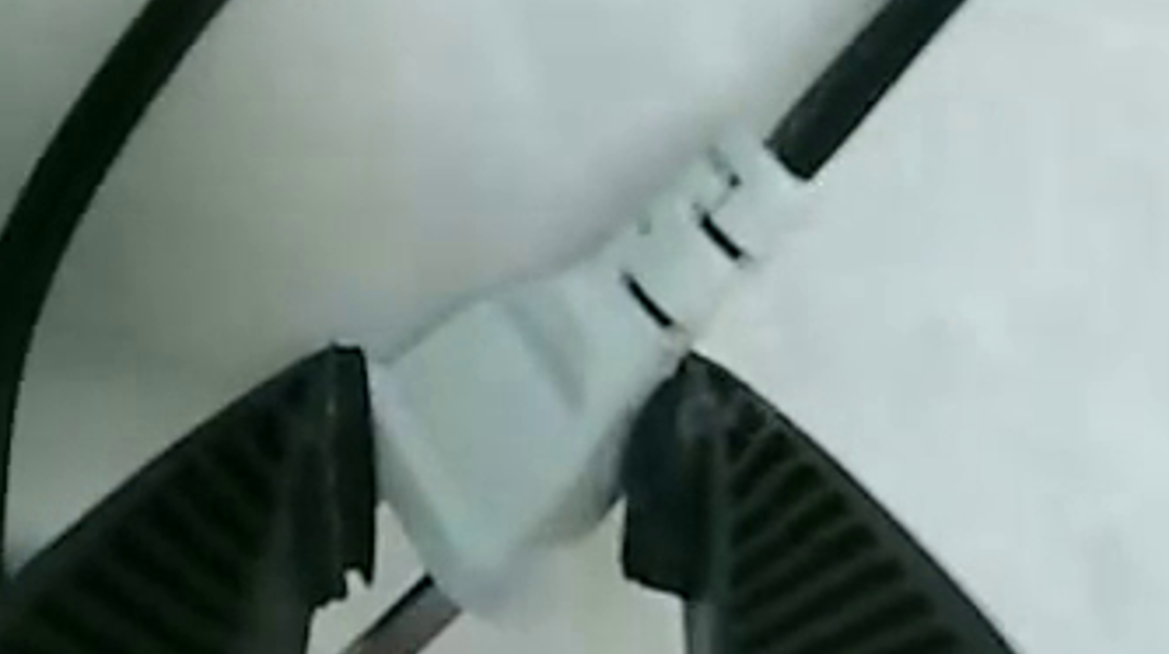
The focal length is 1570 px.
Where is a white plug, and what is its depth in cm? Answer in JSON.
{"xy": [502, 414], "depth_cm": 12.5}
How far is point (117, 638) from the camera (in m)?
0.098
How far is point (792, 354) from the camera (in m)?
0.129
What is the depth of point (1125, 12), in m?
0.116
